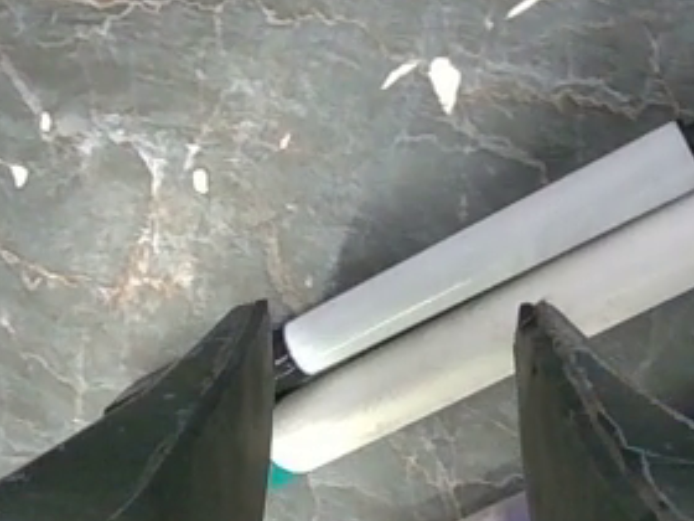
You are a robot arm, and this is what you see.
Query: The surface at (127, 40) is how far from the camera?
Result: 16.8 cm.
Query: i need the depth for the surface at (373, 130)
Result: 16.3 cm.
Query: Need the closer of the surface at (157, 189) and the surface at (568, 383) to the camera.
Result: The surface at (568, 383).
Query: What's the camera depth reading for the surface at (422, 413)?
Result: 16.7 cm.
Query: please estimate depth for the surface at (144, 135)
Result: 17.1 cm.
